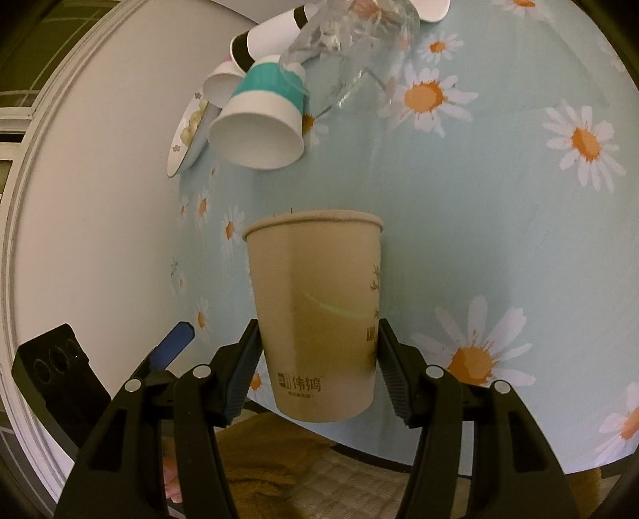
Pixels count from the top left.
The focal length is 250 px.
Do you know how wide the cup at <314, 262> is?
approximately 51mm
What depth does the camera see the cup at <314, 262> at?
approximately 88mm
